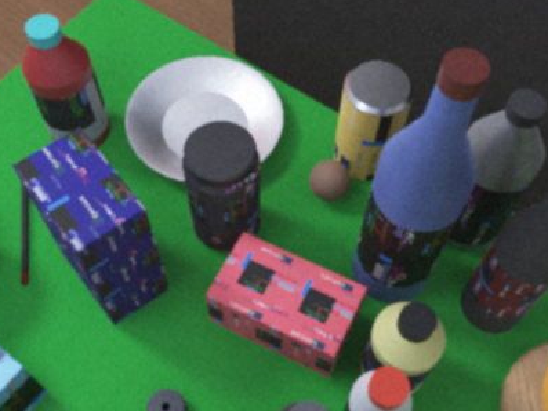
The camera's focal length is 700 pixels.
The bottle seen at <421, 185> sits 509 mm from the camera.
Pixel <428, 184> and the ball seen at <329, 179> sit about 206 mm from each other.
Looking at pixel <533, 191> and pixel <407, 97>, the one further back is pixel <533, 191>.
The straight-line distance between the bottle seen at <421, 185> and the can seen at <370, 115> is 159 mm.
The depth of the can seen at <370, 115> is 651 mm.
